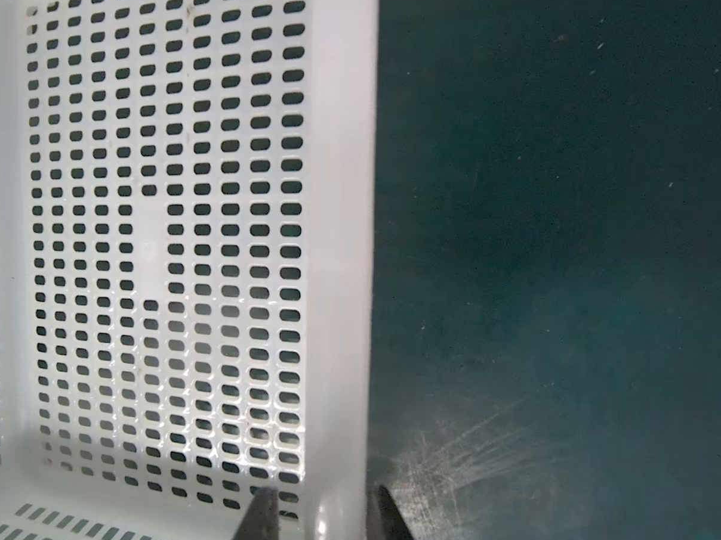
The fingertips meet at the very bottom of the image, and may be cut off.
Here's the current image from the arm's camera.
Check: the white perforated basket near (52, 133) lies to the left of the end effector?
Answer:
Yes
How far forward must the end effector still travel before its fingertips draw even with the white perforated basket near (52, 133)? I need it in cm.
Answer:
17.9 cm
